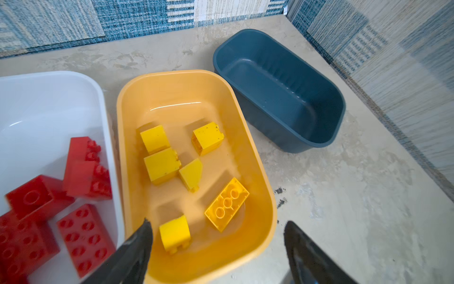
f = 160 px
Horizontal side of the fingertips where the yellow tub near (180, 99) appears: left
In image terms, the vertical direction the yellow tub near (180, 99) must move to reach the yellow lego near (221, 211) is down.
